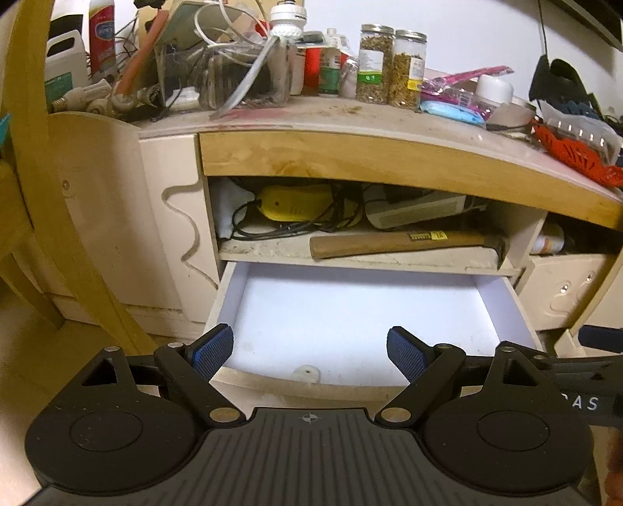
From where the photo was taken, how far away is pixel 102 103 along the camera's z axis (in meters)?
0.30

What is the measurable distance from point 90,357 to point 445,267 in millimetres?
638

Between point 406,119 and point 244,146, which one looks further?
point 406,119

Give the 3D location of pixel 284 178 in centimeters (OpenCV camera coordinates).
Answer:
(-3.6, -11.7, 39.4)

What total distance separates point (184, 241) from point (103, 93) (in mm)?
287

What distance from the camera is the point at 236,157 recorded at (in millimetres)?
273

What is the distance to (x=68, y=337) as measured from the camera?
443 millimetres

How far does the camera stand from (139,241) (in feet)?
1.16

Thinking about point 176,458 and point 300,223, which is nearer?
point 176,458

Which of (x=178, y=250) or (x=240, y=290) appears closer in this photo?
(x=178, y=250)

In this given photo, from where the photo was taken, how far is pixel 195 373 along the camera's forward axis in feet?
0.26

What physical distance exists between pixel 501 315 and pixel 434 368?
1.288ft

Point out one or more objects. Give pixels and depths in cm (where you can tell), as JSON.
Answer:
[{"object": "wooden chair", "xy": [47, 202]}, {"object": "drawer", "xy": [351, 311], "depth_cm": 41.4}]

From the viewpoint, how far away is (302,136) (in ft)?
0.84

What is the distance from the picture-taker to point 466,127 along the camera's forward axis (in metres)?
0.37

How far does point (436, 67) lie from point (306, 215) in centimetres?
49.8

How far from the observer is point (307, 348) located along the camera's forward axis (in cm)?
36.3

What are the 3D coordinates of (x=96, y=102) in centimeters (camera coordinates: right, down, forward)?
(-31.8, -24.0, 29.5)
